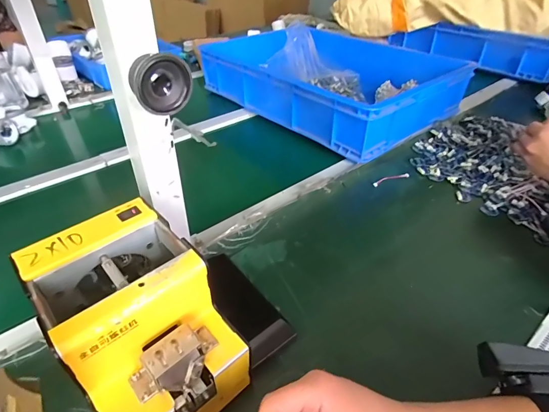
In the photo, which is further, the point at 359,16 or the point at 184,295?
the point at 359,16

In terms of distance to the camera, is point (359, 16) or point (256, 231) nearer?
point (256, 231)

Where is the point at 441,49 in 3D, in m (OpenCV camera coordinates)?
(0.603, -0.563, 1.248)

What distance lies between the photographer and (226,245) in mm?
497

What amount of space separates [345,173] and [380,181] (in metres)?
0.067

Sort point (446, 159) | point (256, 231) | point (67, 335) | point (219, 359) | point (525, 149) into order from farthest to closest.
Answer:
point (446, 159) → point (525, 149) → point (256, 231) → point (219, 359) → point (67, 335)

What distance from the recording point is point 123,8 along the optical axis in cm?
28.2

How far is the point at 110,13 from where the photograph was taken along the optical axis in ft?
0.910

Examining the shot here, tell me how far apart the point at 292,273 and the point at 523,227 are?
15.58 inches

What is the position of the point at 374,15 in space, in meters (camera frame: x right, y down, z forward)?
(0.341, -0.652, 1.177)

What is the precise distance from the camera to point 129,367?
0.278m

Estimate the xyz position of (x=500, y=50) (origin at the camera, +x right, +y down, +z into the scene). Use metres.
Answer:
(0.710, -0.487, 1.093)

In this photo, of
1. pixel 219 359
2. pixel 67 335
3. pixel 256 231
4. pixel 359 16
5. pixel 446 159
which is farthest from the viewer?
pixel 359 16

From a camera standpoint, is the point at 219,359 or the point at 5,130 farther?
the point at 5,130

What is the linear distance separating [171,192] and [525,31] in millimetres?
1267

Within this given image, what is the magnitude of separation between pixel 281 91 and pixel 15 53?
2.568ft

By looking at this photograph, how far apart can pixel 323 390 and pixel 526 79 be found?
3.975 ft

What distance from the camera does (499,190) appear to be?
24.16 inches

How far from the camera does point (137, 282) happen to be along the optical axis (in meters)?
0.273

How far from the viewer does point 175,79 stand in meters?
0.317

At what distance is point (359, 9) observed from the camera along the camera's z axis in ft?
3.857

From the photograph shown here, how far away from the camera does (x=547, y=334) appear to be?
0.412m

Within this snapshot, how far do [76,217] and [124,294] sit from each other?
93.3cm
